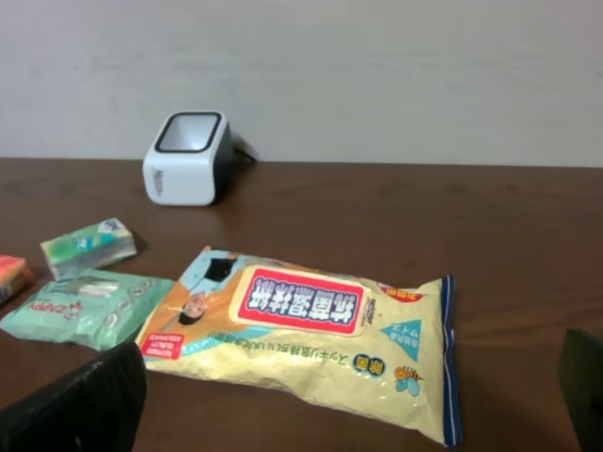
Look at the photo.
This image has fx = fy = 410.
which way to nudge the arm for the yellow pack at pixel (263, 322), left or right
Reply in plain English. To reach the yellow pack at pixel (263, 322), the hand has to go left.
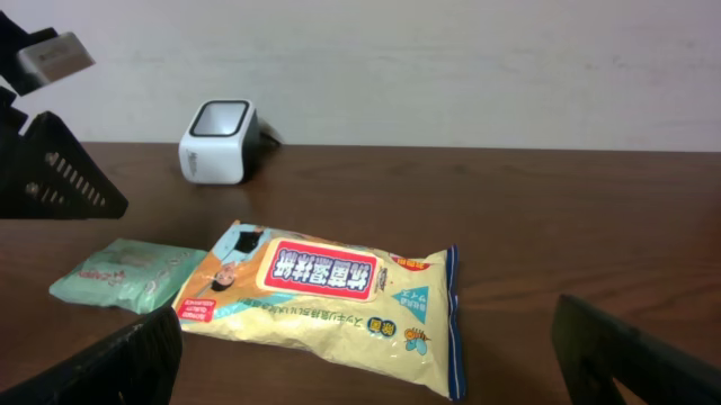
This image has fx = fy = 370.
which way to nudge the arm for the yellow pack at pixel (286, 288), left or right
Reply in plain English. To reach the yellow pack at pixel (286, 288), the hand has to go left.
